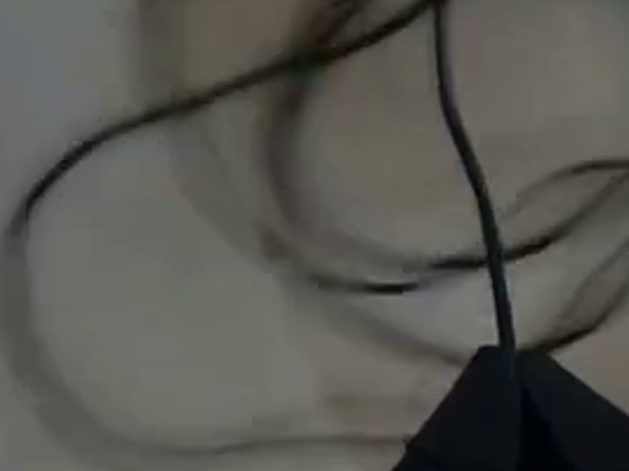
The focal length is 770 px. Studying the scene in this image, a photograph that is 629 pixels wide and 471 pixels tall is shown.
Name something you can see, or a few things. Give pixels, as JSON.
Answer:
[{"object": "thin black cord", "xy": [448, 104]}]

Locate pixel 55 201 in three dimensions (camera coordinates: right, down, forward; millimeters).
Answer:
(-56, -7, 180)

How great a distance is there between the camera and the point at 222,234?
184mm

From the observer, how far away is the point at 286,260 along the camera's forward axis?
18.6 cm

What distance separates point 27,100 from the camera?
6.73 inches

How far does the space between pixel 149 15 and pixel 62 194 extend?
0.045 meters

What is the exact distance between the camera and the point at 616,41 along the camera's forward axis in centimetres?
16.3

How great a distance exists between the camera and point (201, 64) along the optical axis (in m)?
0.167

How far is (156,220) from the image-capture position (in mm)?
182

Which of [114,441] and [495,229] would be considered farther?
[114,441]

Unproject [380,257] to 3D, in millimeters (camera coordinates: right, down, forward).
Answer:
(17, 5, 186)

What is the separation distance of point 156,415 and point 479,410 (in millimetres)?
140

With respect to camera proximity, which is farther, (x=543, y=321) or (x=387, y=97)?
(x=543, y=321)

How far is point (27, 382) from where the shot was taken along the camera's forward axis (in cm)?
20.0

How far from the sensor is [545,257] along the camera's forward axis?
0.611ft

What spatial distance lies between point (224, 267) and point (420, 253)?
47 mm

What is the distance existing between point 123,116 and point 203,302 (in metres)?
0.048

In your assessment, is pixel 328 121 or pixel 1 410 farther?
pixel 1 410
